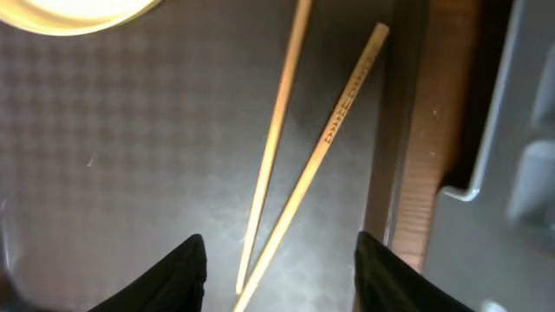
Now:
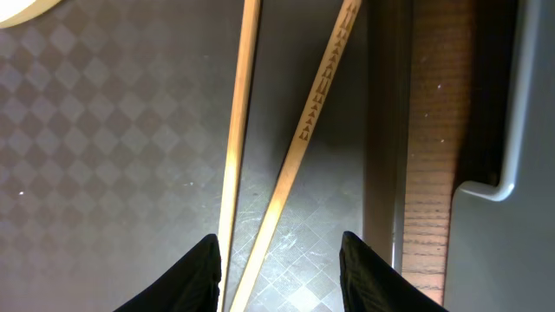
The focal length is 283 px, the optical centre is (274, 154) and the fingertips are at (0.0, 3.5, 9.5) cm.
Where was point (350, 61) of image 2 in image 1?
[370, 86]
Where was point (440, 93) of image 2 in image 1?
[436, 117]
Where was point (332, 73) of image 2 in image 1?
[355, 93]
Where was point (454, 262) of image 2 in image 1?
[433, 247]
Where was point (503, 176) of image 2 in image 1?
[471, 181]
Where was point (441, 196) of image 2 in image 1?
[427, 195]
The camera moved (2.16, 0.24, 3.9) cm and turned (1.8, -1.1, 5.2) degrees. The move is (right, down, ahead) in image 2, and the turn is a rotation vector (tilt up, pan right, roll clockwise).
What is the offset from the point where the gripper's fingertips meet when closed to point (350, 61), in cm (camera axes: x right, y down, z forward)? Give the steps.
Match in image 1: (370, 86)
Lens distortion: small
With the camera's turn undone = (370, 86) rotated by (-1.8, 1.1, -5.2) degrees = (369, 86)
Parallax in y = 86 - 61 = 25 px
Pixels from centre = 86 - 154 = -68 px
Depth = (focal length × move down - pixels from centre × move ahead) / parallax = (283 × 0.24 - (-68) × 3.9) / 25 = (67.92 - (-265.2)) / 25 = 333.12 / 25 = 13.3 cm
Right of the camera = (x - centre x) × depth / focal length = (350 - 274) × 13.3 / 283 = 3.6 cm
Down from the camera = (y - centre y) × depth / focal length = (61 - 154) × 13.3 / 283 = -4.4 cm
From the fingertips = (right, down, depth) - fingertips = (3.6, -4.4, 13.3) - (0.0, 3.5, 9.5) = (3.6, -7.9, 3.8) cm
Between the fingers? no
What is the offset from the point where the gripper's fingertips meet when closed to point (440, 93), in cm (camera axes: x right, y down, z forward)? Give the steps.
Match in image 1: (436, 117)
Lens distortion: small
With the camera's turn undone = (436, 117) rotated by (-1.8, 1.1, -5.2) degrees = (439, 111)
Parallax in y = 111 - 93 = 18 px
Pixels from centre = 111 - 154 = -43 px
Depth = (focal length × move down - pixels from centre × move ahead) / parallax = (283 × 0.24 - (-43) × 3.9) / 18 = (67.92 - (-167.7)) / 18 = 235.62 / 18 = 13.1 cm
Right of the camera = (x - centre x) × depth / focal length = (440 - 274) × 13.1 / 283 = 7.7 cm
Down from the camera = (y - centre y) × depth / focal length = (93 - 154) × 13.1 / 283 = -2.8 cm
From the fingertips = (right, down, depth) - fingertips = (7.7, -2.8, 13.1) - (0.0, 3.5, 9.5) = (7.7, -6.3, 3.6) cm
Between the fingers? no
